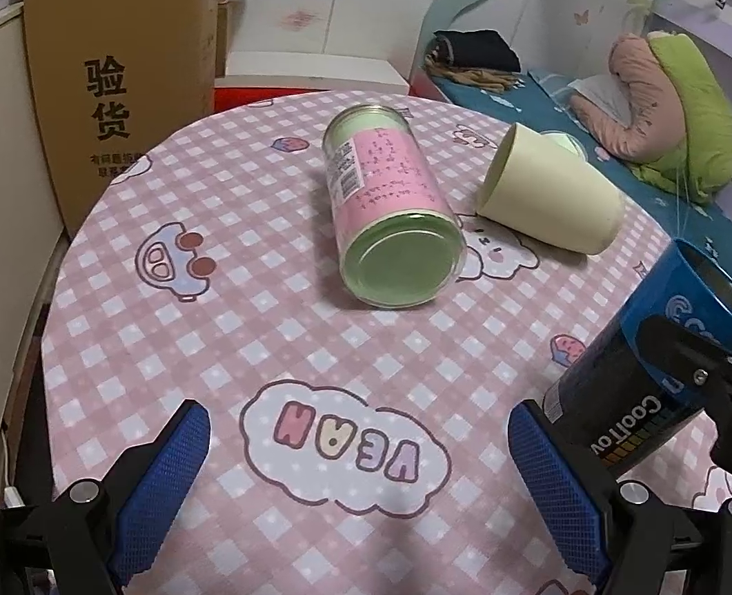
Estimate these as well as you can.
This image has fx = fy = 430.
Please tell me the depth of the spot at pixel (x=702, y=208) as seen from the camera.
121.4 centimeters

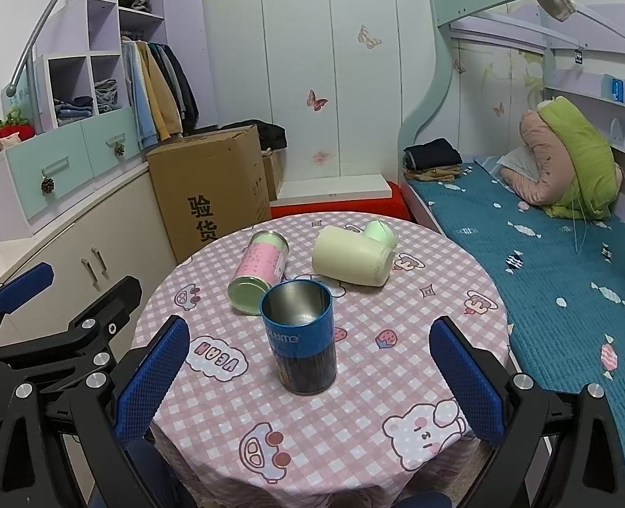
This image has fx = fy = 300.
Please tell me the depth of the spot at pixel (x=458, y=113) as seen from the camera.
155.7 centimeters

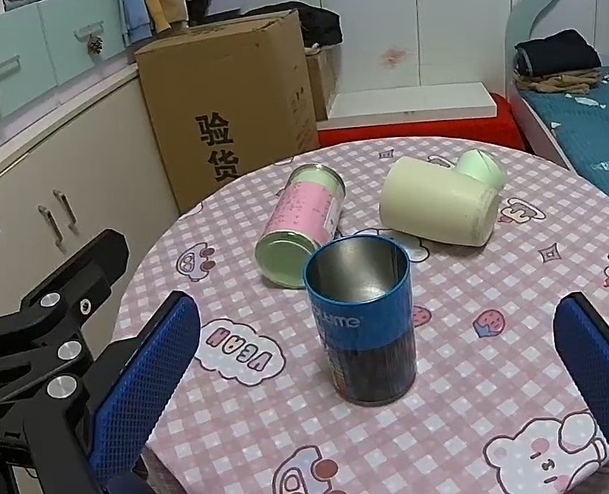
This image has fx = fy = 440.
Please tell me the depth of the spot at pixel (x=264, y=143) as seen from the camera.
123.2 centimeters

